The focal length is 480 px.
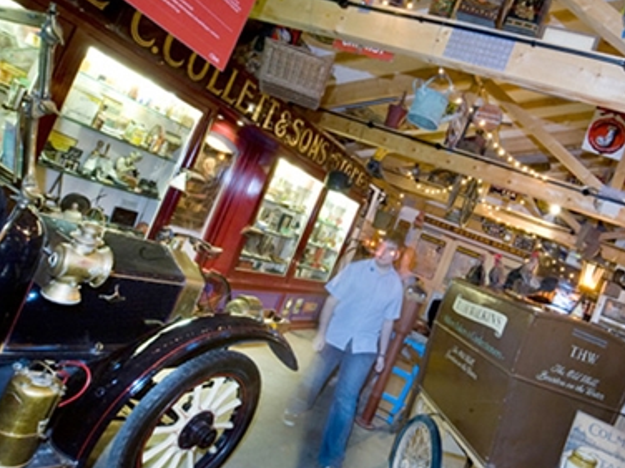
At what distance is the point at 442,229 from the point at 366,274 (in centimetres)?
1256

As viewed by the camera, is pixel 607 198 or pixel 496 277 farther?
pixel 496 277

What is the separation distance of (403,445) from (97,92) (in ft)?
14.8

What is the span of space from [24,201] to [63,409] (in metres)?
1.15

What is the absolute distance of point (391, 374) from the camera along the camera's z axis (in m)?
5.34

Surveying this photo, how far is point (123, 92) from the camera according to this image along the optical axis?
538 centimetres

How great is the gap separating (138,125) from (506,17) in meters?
4.01

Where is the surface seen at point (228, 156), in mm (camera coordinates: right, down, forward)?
(-1097, -1056, 6734)

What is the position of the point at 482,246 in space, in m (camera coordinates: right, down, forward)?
(5.73, 0.42, 15.43)

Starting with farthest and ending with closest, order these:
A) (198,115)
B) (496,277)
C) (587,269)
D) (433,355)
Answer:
(496,277) → (587,269) → (198,115) → (433,355)

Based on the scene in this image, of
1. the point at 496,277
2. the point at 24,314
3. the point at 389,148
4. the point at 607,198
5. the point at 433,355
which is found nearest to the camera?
the point at 24,314

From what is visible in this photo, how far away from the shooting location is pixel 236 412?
10.8 ft

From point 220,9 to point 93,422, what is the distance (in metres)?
2.73

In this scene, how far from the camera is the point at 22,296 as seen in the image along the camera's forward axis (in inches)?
99.1

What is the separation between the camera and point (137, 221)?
597cm

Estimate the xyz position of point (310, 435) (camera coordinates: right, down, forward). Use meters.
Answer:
(0.00, 1.87, 4.55)

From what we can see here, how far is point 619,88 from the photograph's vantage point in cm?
358

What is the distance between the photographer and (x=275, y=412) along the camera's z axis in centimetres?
483

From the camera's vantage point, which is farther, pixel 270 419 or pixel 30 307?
pixel 270 419

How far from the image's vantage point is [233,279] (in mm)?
7426

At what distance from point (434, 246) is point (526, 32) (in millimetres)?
12751

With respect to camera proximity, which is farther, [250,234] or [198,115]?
[250,234]

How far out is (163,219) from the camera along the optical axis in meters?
6.04
